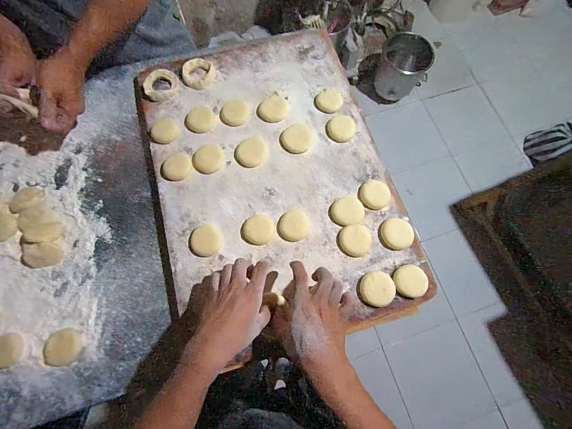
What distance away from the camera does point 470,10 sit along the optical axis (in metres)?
1.845

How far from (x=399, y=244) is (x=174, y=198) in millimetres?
406

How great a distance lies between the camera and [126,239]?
0.494 metres

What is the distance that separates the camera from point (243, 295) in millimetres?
366

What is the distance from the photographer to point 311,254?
469mm

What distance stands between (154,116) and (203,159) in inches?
5.82

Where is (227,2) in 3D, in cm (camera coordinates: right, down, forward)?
(-33.7, -121.0, 155.3)

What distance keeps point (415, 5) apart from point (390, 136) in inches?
43.17

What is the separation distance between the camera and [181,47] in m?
0.698

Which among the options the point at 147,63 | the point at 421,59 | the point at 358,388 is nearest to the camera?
the point at 358,388

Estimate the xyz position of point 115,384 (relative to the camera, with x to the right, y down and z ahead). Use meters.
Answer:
(-0.264, 0.263, 0.421)

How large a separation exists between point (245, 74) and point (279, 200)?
0.971 feet

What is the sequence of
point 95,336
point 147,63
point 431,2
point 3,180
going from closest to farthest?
1. point 95,336
2. point 3,180
3. point 147,63
4. point 431,2

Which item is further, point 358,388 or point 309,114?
point 309,114

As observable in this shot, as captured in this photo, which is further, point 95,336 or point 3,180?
point 3,180

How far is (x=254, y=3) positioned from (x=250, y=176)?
61.51 inches

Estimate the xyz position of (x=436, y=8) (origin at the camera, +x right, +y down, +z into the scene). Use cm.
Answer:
(105.0, -143.7, 189.2)

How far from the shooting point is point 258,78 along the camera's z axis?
57.7 centimetres

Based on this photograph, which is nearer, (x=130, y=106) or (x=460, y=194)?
(x=130, y=106)

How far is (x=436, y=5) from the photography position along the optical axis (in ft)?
6.179

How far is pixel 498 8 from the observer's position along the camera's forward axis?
179.9cm

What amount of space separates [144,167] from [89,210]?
12.6cm

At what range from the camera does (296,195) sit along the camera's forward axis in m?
0.499
